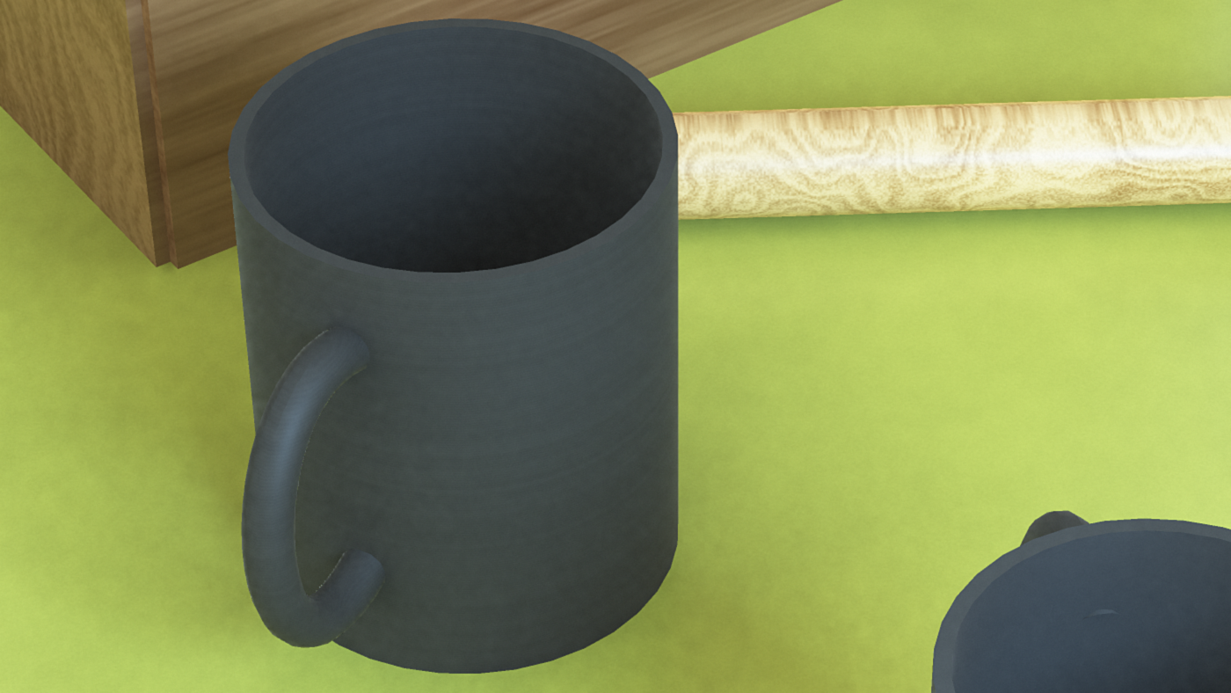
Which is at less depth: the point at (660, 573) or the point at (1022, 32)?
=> point at (660, 573)
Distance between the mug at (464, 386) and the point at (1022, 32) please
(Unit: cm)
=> 27.3
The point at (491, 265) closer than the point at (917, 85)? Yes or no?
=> Yes
